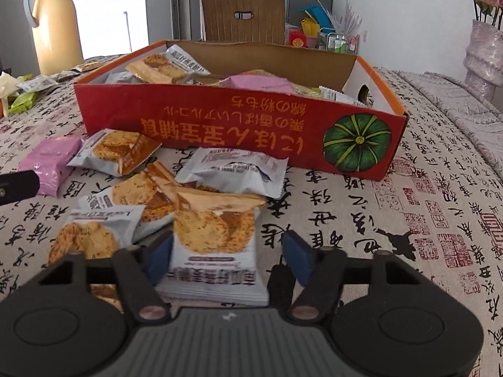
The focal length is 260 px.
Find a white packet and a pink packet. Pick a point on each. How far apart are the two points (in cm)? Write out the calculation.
White packet: at (224, 169), depth ≈ 18.8 cm
Pink packet: at (49, 158), depth ≈ 20.8 cm
Difference in the image plane ≈ 17.1 cm
Depth difference = 20.8 - 18.8 = 2.0 cm
Distance = √(difference in the image plane² + depth difference²) = √(17.1² + 2.0²) = 17.2 cm
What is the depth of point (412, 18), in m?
0.841
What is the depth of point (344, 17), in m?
1.877
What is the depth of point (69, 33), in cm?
51.4
